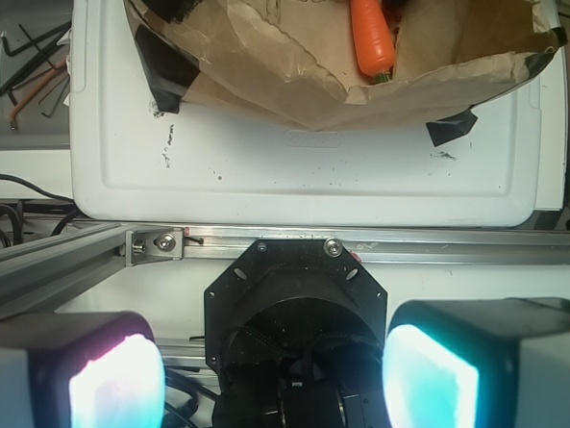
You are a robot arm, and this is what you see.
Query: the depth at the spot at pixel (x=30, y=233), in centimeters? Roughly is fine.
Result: 28 cm
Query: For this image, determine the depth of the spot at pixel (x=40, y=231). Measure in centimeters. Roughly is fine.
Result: 28 cm
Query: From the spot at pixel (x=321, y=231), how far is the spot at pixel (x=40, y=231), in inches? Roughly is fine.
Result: 11 in
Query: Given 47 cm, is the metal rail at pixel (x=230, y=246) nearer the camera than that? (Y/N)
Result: Y
